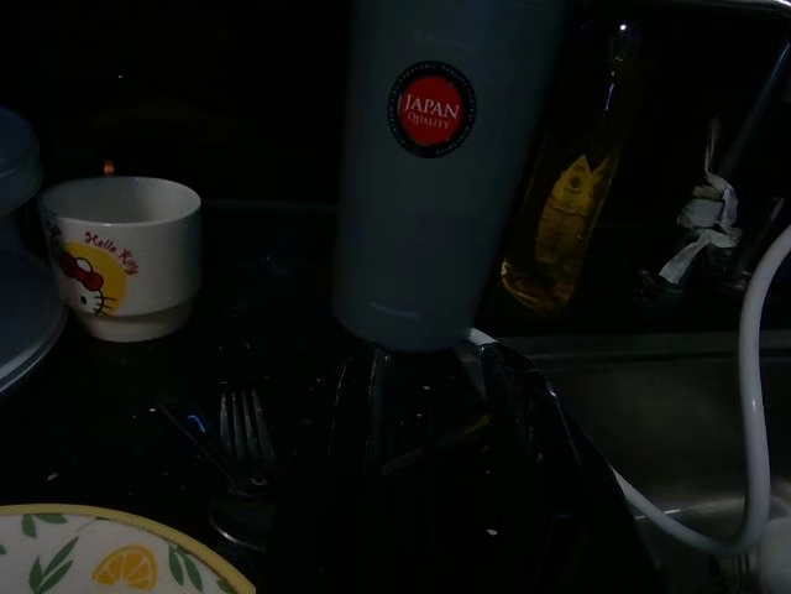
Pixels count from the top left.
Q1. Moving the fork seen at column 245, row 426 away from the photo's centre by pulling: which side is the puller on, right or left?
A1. left

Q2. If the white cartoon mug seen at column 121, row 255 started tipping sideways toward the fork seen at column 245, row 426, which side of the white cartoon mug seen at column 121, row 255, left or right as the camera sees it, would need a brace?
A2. right

